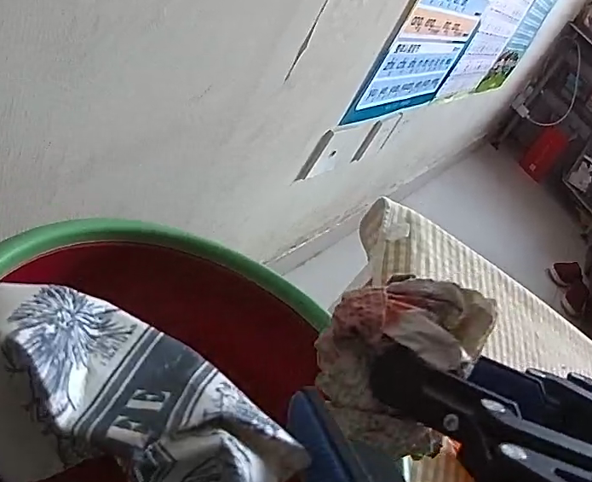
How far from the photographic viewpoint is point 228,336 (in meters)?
0.334

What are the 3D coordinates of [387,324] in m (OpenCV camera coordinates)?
(0.032, 0.027, 0.175)

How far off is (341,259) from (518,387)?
1.017 meters

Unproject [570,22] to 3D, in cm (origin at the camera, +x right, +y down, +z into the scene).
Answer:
(134.7, -98.4, 205.9)

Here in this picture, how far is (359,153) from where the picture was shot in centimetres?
86.5

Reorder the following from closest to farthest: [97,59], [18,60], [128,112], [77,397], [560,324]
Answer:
[77,397] → [18,60] → [97,59] → [128,112] → [560,324]

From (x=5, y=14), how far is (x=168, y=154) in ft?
0.735

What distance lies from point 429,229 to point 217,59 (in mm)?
256

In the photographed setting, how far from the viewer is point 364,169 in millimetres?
989

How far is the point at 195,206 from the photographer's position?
1.791 feet

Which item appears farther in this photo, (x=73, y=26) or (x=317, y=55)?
(x=317, y=55)

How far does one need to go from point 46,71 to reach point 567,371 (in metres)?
0.531

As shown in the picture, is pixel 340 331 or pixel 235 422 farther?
pixel 340 331

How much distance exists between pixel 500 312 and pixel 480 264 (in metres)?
0.059

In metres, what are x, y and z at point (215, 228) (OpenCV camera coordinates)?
(-0.099, -0.016, 0.635)

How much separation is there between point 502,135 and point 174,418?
2604mm

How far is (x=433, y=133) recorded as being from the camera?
1.235 meters

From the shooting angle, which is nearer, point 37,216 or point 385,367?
point 385,367

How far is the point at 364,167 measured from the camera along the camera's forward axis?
977 millimetres

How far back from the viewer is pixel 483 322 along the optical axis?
0.172 meters

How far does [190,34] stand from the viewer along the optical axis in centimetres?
33.7

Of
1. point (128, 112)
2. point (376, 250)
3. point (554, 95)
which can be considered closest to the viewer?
point (128, 112)

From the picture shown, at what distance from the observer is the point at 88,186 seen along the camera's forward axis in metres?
0.374
